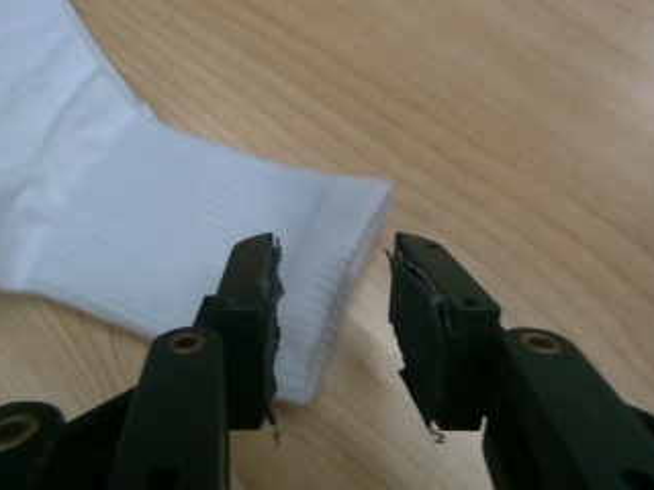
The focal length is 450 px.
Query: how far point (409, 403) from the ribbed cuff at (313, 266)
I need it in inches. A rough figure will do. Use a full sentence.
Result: The 3D distance between point (409, 403) and the ribbed cuff at (313, 266) comes to 2 inches.
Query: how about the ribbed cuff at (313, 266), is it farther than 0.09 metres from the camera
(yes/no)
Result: Yes.
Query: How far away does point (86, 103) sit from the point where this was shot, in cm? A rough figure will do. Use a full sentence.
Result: Along the camera's viewing axis, point (86, 103) is 18 centimetres out.
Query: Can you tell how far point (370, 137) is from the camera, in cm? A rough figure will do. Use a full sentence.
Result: Point (370, 137) has a depth from the camera of 17 centimetres.
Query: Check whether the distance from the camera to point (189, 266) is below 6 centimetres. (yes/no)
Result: No.
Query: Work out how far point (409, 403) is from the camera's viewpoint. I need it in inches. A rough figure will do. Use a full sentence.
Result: Relative to the camera, point (409, 403) sits at a depth of 5 inches.
